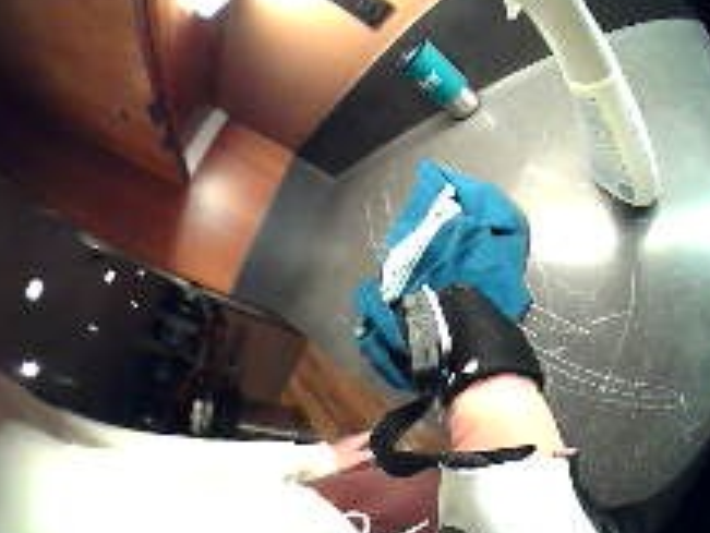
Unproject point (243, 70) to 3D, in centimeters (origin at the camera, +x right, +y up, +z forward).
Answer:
(-31.0, 56.6, 55.5)

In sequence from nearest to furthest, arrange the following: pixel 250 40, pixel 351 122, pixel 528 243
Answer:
pixel 528 243, pixel 250 40, pixel 351 122

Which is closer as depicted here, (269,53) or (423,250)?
(423,250)

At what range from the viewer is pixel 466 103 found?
429 millimetres

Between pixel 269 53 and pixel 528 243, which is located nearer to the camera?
pixel 528 243

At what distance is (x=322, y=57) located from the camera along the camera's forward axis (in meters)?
0.481

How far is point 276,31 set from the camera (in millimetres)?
417

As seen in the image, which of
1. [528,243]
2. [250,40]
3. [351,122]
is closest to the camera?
[528,243]

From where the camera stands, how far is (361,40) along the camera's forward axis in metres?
0.419

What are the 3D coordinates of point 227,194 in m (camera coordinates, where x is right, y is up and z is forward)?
(-0.456, 0.257, 0.817)

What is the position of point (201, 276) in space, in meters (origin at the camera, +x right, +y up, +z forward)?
(-0.538, -0.043, 0.797)

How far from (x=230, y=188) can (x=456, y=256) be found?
81.2 centimetres

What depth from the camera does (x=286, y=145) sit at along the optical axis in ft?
2.943

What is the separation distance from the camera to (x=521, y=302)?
0.259 metres

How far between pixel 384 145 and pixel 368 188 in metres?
0.165

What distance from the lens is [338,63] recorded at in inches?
19.35

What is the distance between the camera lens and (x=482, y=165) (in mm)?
397

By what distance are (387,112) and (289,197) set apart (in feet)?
1.608

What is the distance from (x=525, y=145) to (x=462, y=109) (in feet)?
0.582

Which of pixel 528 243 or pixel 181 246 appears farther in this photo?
pixel 181 246

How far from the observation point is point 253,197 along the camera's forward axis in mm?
865

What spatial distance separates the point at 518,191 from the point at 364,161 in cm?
58.3

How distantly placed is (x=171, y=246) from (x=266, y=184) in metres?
0.418
